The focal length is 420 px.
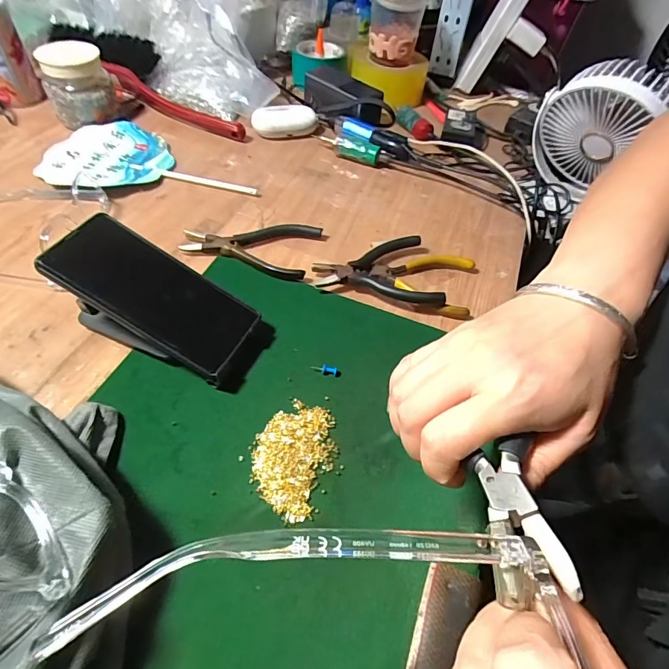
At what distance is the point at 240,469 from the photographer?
1.006ft

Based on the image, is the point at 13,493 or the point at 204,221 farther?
the point at 204,221

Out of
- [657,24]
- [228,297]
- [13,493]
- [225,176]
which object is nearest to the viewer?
[13,493]

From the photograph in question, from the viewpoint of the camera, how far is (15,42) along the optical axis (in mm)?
570

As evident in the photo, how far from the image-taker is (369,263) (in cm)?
43.4

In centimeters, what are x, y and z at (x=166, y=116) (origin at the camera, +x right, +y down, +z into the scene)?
(-25.1, -32.5, 62.0)

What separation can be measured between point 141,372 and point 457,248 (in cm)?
35.4

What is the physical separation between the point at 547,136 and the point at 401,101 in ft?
0.915

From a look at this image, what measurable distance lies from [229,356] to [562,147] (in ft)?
1.570

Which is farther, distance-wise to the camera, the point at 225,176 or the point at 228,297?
the point at 225,176

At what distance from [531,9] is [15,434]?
0.863 metres

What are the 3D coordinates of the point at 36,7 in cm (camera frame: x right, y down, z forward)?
(-51.8, -56.7, 72.1)

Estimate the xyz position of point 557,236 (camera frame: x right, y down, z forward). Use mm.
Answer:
(288, -127, 537)

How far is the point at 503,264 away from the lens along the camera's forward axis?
464 millimetres

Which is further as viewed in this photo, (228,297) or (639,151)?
(228,297)

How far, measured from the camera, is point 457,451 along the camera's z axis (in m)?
0.171

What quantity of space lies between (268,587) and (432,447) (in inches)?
6.50

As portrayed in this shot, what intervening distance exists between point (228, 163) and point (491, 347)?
18.90 inches

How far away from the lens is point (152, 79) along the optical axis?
0.652m

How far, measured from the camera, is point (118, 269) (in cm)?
34.2

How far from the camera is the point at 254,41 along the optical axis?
2.306 ft

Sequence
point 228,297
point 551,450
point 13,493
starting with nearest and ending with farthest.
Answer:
point 551,450, point 13,493, point 228,297

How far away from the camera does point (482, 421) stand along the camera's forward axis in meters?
0.168
